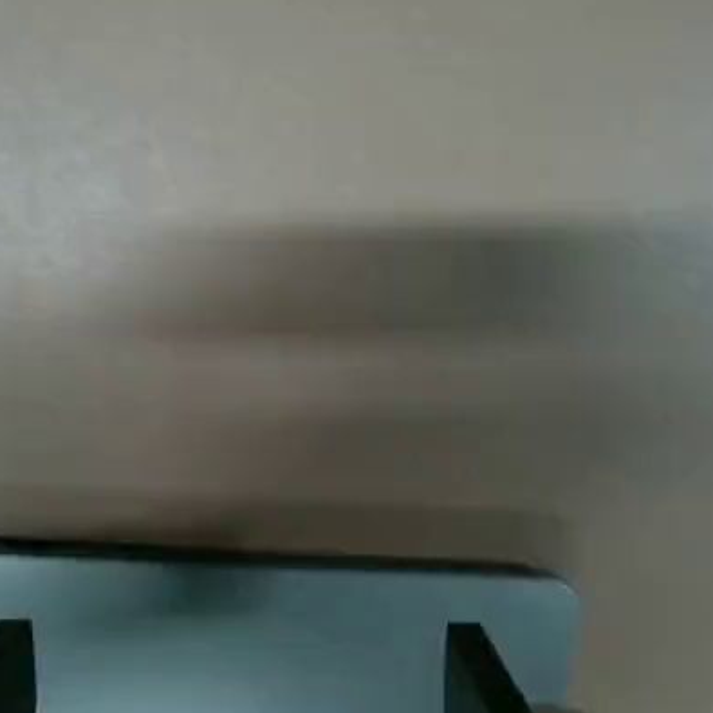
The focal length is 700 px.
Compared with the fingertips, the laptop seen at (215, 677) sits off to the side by 1.2cm left.
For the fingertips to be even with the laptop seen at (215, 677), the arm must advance 4.3cm.
